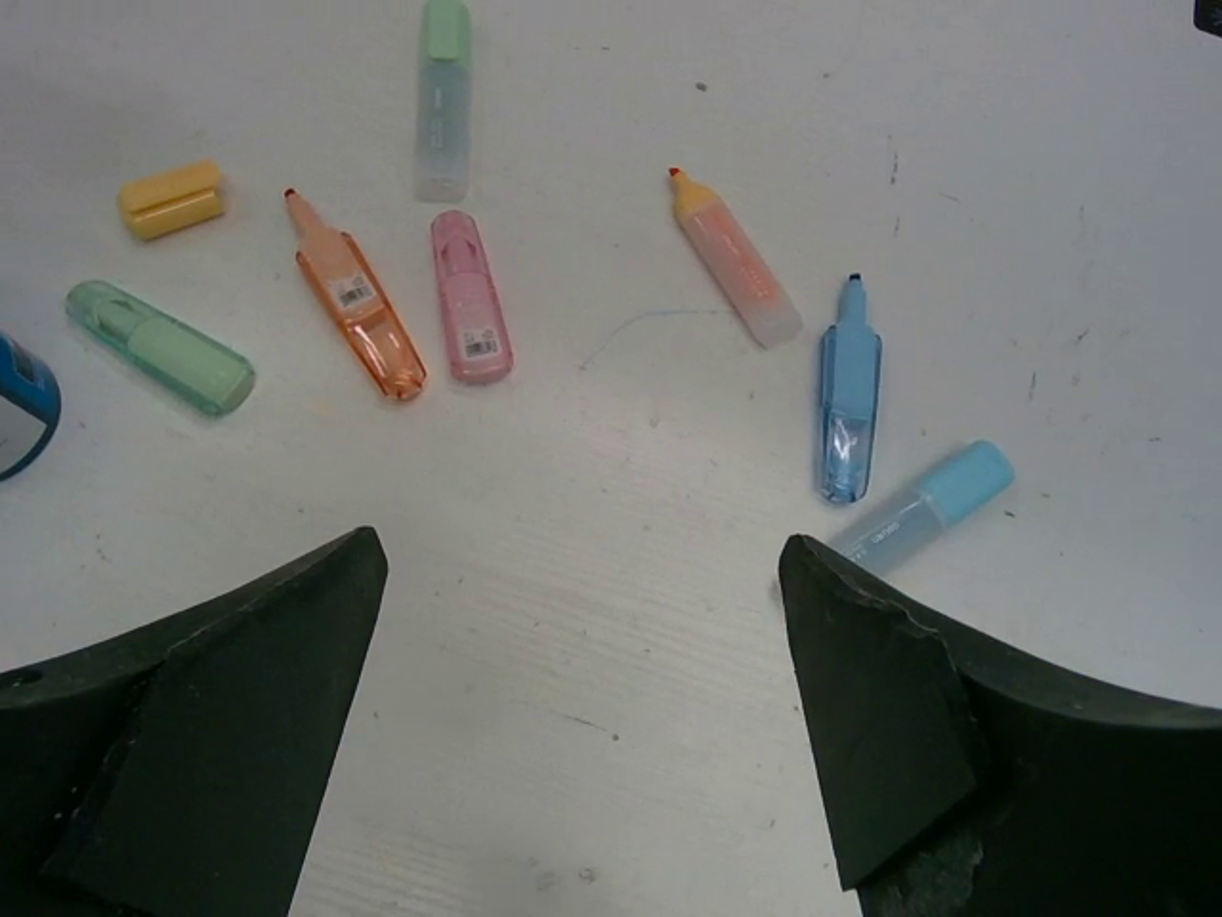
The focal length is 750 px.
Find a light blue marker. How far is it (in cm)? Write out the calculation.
Location: (978, 472)
Opposite edges: (907, 487), (941, 534)
Size in pixels = √((941 − 907)² + (534 − 487)²) = 58 px
True size ≈ 2.4 cm
Depth = focal length × true size / size in pixels = 750 × 2.4 / 58 = 31.0 cm
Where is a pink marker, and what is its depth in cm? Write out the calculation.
Location: (478, 335)
Opposite edges: (441, 301), (494, 292)
Size in pixels = √((494 − 441)² + (301 − 292)²) = 54 px
True size ≈ 2.3 cm
Depth = focal length × true size / size in pixels = 750 × 2.3 / 54 = 31.9 cm
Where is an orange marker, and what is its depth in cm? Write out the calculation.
Location: (340, 277)
Opposite edges: (327, 307), (375, 279)
Size in pixels = √((375 − 327)² + (307 − 279)²) = 56 px
True size ≈ 2.3 cm
Depth = focal length × true size / size in pixels = 750 × 2.3 / 56 = 30.8 cm
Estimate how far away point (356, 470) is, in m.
0.307
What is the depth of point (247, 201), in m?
0.343
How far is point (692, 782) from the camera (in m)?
0.281
